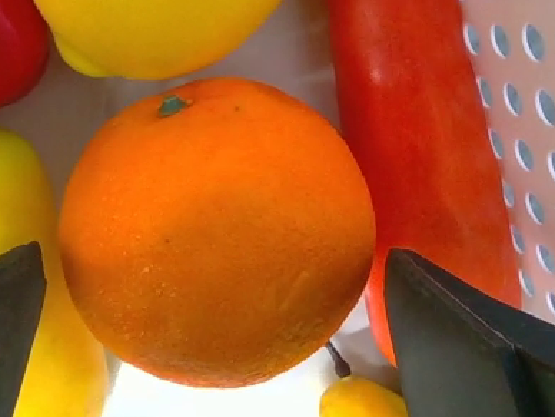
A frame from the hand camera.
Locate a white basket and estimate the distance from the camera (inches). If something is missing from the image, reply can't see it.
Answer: (551, 58), 5.1 inches
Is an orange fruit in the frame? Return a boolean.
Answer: true
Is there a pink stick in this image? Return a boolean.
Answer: false
